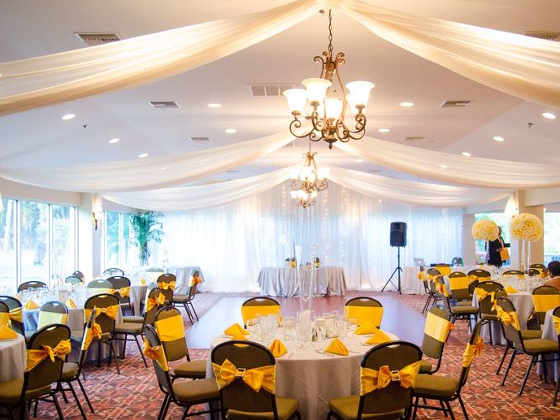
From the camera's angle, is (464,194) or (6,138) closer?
(6,138)

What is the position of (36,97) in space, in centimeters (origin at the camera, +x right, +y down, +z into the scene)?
(-144, -67, 328)

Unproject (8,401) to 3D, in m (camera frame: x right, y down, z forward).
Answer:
(-2.16, 1.53, 4.40)

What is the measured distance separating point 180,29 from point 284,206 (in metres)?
13.4

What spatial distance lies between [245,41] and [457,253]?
47.5 feet

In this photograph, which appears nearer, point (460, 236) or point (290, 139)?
point (290, 139)

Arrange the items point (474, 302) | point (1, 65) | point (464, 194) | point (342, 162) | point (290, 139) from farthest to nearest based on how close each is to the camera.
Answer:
point (342, 162), point (464, 194), point (474, 302), point (290, 139), point (1, 65)

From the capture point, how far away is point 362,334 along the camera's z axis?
5.01 metres

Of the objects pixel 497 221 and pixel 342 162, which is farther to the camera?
pixel 497 221

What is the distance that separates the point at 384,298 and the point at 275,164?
4.65 metres

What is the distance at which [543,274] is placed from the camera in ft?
31.4

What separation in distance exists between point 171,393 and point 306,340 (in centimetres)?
120

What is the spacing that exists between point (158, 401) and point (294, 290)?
9.62 m

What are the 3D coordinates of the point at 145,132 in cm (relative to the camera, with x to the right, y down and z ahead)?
(-239, -138, 980)

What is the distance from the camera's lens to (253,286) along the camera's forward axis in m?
16.8

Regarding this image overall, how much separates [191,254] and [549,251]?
11862mm

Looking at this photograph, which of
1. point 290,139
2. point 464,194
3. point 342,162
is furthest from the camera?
point 342,162

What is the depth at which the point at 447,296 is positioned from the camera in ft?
28.7

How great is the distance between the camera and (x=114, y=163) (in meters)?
7.42

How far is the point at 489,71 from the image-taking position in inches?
128

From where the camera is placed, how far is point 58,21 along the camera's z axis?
459 centimetres

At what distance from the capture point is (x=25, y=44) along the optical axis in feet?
16.8

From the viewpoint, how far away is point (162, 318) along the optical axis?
5.30 meters
